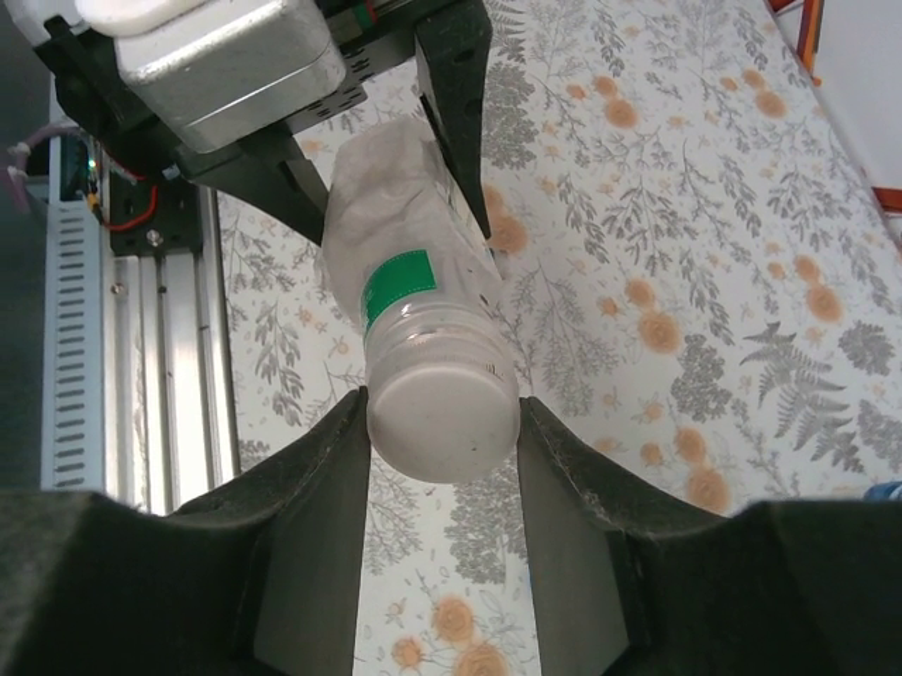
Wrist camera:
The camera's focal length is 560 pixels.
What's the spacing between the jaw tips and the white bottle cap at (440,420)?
1.3 centimeters

